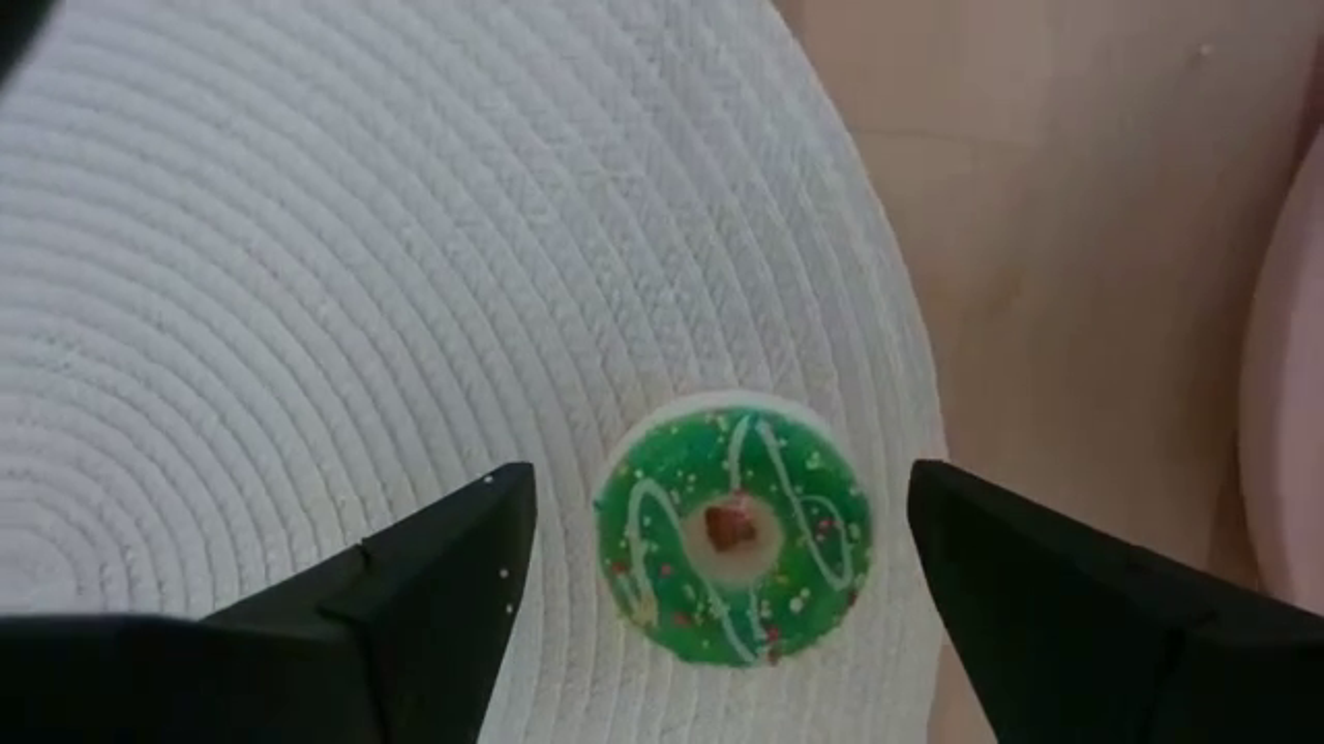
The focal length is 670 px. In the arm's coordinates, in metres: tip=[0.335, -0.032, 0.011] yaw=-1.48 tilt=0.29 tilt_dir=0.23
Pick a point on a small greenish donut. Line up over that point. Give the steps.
Small greenish donut: at (733, 503)
Where the gripper would land: (728, 496)
Offset right in the picture ~ 0.001 m
Offset up in the picture ~ 0.000 m
Picture right, in the arm's axes = (cos(yaw), sin(yaw)) = (cos(-1.48), sin(-1.48)) = (0.091, -0.996)
Picture up, in the arm's axes = (-sin(yaw), cos(yaw)) = (0.996, 0.091)
Move = offset right * picture right + offset up * picture up = 0.001 * (0.091, -0.996) + 0.000 * (0.996, 0.091) = (0.000, -0.001) m
Goal = tip + move = (0.335, -0.032) + (0.000, -0.001) = (0.335, -0.033) m
Distance to move = sqrt(0.000**2 + (-0.001)**2) = 0.001 m
Lined up already (within 0.02 m)? 0.001 < 0.02, so yes
